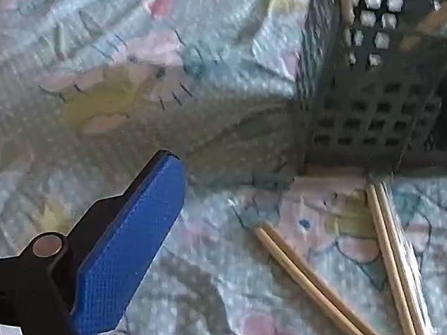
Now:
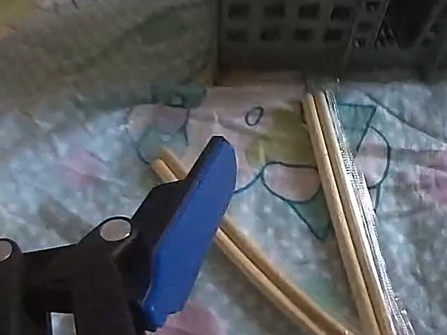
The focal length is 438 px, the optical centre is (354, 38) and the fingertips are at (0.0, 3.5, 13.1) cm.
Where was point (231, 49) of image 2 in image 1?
[316, 150]
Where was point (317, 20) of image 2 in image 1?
[382, 131]
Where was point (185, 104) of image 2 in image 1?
[277, 189]
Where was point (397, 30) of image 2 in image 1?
[437, 137]
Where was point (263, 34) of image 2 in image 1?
[340, 140]
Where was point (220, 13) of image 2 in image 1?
[312, 124]
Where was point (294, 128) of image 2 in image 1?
[360, 210]
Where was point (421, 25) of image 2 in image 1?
out of view
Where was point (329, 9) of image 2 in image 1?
[392, 124]
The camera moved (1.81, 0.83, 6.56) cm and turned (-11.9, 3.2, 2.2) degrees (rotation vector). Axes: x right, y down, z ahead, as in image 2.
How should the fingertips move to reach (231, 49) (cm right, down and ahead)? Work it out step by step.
In image 1: (316, 150)
Lens distortion: small
Without the rotation = (316, 150) rotated by (11.9, -3.2, -2.2) degrees = (295, 59)
Shift in x = 295 - 231 = 64 px
Pixels from centre = 295 - 354 = -59 px
Depth = (focal length * move right - pixels from centre * move ahead) / shift = (438 * 1.81 - (-59) * 6.56) / 64 = (792.78 - (-387.04)) / 64 = 1179.82 / 64 = 18.4 cm
Right of the camera = (x - centre x) * depth / focal length = (231 - 354) * 18.4 / 438 = -5.2 cm
Down from the camera = (y - centre y) * depth / focal length = (49 - 38) * 18.4 / 438 = 0.5 cm
Offset = (right, down, depth) - fingertips = (-5.2, 0.5, 18.4) - (0.0, 3.5, 13.1) = (-5.2, -3.0, 5.3) cm
Between the fingers? no
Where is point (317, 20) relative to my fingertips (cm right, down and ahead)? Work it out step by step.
In image 1: (382, 131)
Lens distortion: small
Without the rotation = (382, 131) rotated by (11.9, -3.2, -2.2) degrees = (359, 38)
Shift in x = 359 - 317 = 42 px
Pixels from centre = 359 - 354 = 5 px
Depth = (focal length * move right - pixels from centre * move ahead) / shift = (438 * 1.81 - 5 * 6.56) / 42 = (792.78 - 32.8) / 42 = 759.98 / 42 = 18.1 cm
Right of the camera = (x - centre x) * depth / focal length = (317 - 354) * 18.1 / 438 = -1.5 cm
Down from the camera = (y - centre y) * depth / focal length = (20 - 38) * 18.1 / 438 = -0.7 cm
Offset = (right, down, depth) - fingertips = (-1.5, -0.7, 18.1) - (0.0, 3.5, 13.1) = (-1.5, -4.2, 5.0) cm
Between the fingers? no
